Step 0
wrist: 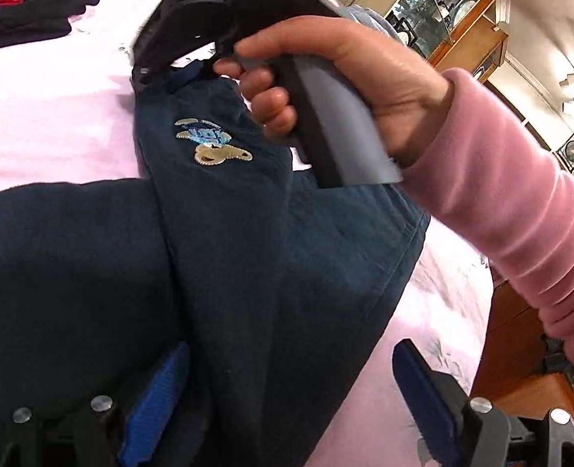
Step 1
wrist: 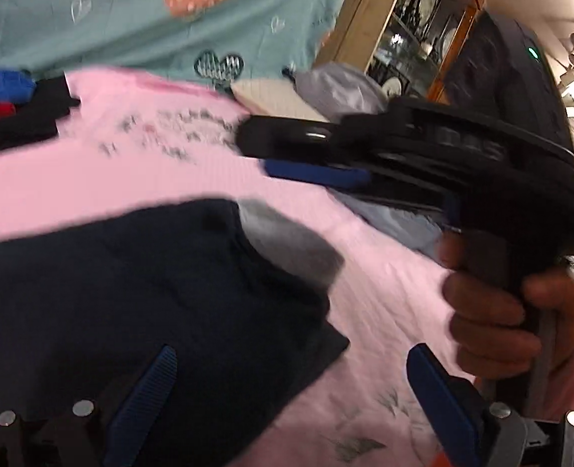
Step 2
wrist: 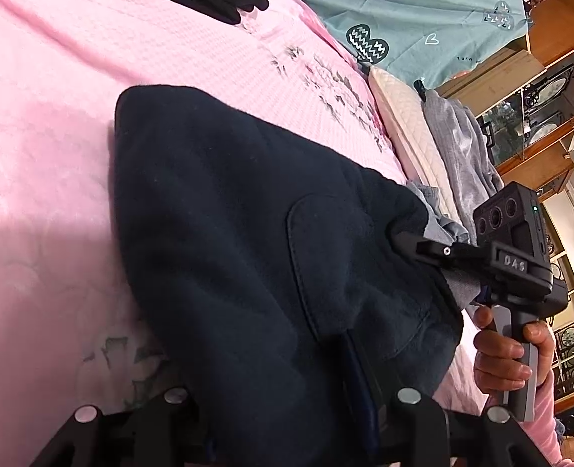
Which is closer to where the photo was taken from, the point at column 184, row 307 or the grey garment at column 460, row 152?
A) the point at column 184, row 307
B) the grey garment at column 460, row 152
A

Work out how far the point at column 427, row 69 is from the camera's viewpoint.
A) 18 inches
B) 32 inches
B

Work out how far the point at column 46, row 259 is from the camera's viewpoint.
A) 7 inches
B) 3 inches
B

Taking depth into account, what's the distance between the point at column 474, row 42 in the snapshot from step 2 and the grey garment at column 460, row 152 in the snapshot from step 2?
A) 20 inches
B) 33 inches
A

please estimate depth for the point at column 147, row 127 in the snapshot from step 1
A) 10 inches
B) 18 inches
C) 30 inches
B

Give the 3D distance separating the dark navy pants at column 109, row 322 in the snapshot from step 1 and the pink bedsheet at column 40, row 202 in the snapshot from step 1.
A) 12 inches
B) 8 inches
B

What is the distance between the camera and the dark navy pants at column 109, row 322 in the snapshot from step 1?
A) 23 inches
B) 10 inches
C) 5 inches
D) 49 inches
C

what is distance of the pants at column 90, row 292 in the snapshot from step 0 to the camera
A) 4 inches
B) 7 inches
A

